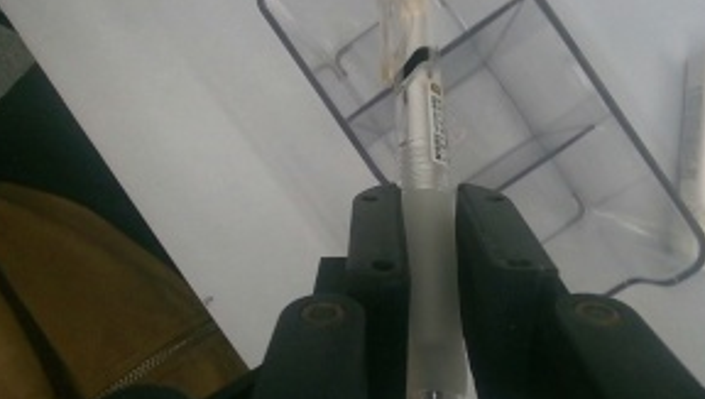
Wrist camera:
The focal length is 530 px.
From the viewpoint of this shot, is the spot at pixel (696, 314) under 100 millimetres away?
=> Nope
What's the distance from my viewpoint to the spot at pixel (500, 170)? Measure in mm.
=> 235
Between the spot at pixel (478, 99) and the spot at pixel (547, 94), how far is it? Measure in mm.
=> 30
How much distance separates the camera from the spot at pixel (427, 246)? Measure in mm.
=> 98
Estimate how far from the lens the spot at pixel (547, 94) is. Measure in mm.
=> 229
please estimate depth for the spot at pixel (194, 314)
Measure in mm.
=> 339
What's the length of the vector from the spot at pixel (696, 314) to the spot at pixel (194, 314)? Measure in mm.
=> 275
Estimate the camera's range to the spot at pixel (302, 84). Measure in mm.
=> 242
